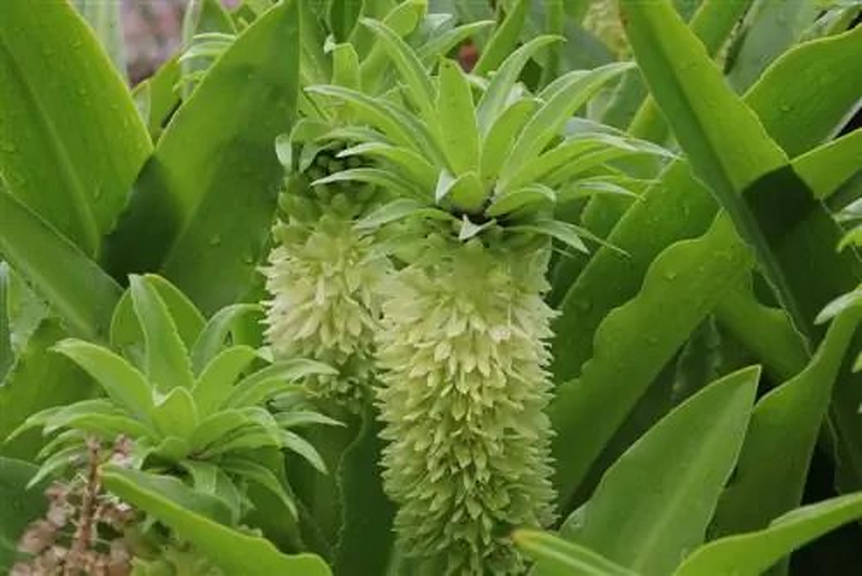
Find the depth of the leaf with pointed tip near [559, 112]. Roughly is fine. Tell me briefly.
About 102 cm.
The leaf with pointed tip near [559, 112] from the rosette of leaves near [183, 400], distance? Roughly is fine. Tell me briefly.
Close to 23 cm.
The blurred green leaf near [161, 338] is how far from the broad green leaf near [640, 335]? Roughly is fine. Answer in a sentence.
I get 27 cm.
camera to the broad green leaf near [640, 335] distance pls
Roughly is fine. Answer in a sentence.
I'd say 111 cm.
